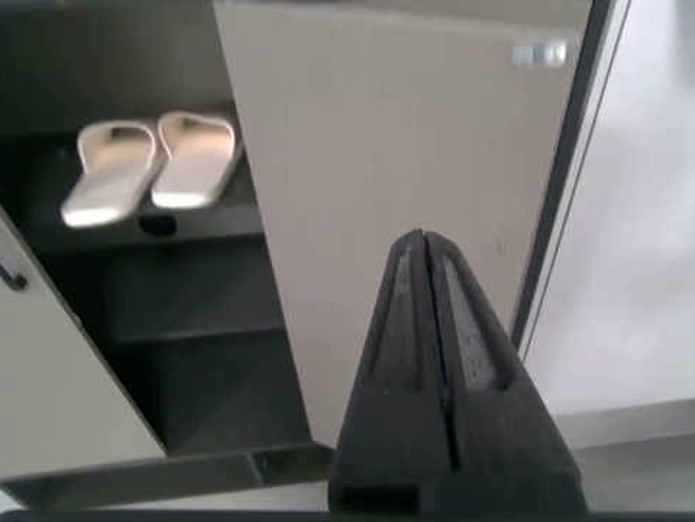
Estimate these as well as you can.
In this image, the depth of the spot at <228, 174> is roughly 43.0 cm.
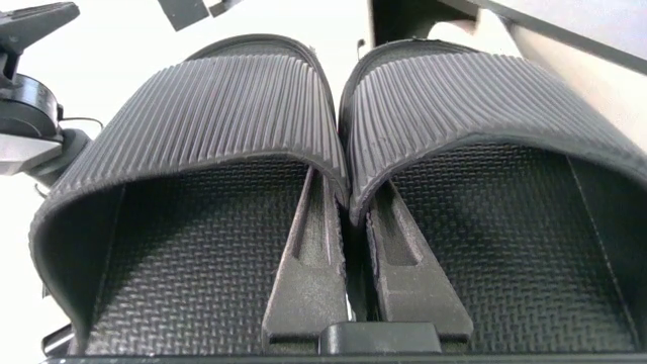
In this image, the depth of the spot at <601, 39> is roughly 30.5 cm.
